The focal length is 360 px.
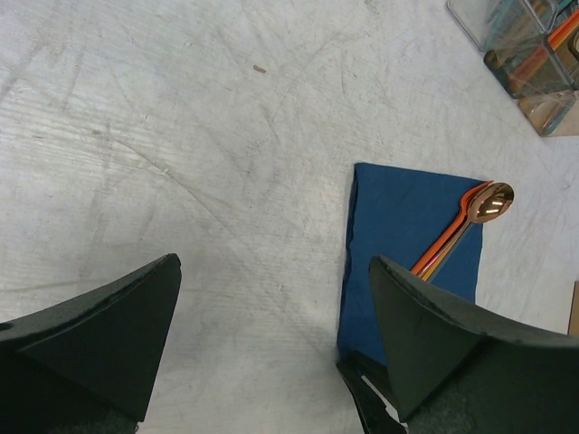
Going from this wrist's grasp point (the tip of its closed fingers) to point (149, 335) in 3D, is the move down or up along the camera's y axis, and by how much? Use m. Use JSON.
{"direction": "down", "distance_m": 0.021}

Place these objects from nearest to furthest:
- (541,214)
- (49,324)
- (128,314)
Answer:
(49,324) → (128,314) → (541,214)

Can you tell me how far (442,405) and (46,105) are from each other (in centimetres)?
24.1

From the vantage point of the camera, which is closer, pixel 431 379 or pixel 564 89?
pixel 431 379

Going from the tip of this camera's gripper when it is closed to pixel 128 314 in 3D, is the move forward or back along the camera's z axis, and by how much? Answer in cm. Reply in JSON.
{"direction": "back", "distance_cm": 4.9}

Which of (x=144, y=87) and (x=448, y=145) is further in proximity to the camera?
(x=448, y=145)

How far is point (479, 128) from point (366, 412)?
322 mm

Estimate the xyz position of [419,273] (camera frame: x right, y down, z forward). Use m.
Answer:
(0.133, 0.053, 0.358)

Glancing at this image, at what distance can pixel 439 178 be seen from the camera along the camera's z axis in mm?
366

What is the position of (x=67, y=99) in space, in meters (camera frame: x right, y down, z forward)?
(-0.131, -0.073, 0.209)

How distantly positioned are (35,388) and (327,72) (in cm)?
28.8

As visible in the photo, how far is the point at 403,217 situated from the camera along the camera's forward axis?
1.140 ft

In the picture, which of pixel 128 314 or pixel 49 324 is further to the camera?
pixel 128 314

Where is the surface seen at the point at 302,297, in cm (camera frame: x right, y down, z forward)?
(1.3, 6.4, 30.1)

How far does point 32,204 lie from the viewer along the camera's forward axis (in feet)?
0.674

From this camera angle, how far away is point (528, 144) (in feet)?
1.462

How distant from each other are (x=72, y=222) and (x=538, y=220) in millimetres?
533

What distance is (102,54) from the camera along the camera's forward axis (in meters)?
0.216

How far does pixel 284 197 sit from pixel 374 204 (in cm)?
9.4

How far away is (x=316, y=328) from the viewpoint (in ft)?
1.019

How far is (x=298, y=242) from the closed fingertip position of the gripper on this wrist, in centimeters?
14.5

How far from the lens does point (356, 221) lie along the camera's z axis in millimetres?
320

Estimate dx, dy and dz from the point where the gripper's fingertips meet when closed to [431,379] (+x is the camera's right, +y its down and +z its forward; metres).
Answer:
(0.040, 0.022, -0.063)

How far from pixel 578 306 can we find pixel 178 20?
650 millimetres

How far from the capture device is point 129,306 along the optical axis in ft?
0.335

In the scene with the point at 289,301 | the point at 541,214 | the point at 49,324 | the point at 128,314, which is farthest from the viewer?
the point at 541,214

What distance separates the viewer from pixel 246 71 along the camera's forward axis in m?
0.261
